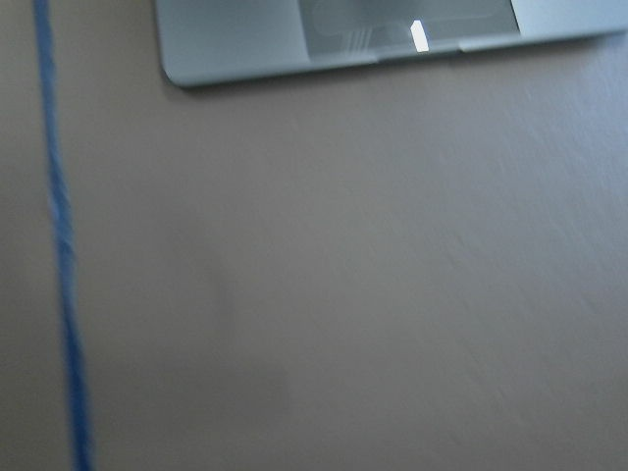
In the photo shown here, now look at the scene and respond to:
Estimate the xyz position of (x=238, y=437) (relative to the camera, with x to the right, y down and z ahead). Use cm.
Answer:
(-3.8, 9.9, 22.7)

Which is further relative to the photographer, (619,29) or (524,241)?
(619,29)

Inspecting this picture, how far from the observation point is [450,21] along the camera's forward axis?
28.3 cm

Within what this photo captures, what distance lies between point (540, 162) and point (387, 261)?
0.109 m

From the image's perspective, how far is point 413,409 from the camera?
0.233 meters

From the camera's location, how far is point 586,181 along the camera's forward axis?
0.265 meters

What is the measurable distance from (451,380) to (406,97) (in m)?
0.160

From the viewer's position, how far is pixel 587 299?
252mm

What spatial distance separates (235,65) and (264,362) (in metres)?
0.169

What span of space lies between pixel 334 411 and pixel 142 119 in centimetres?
18.9

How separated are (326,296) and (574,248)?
143 millimetres

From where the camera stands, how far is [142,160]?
0.250 metres

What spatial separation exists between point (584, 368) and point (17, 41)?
36.7 cm

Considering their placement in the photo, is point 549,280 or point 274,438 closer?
point 274,438

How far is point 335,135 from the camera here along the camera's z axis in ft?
0.852

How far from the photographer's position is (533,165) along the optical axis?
0.264 metres

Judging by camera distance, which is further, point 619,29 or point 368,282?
point 619,29

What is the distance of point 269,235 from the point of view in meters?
0.246

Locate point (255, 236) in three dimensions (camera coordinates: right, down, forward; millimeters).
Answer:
(-32, -1, 246)

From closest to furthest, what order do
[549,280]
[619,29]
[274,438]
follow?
[274,438] → [549,280] → [619,29]

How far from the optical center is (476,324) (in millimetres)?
244

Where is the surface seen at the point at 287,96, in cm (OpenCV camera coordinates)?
(-1.6, -8.2, 26.3)

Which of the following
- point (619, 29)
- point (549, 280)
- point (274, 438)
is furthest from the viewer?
point (619, 29)
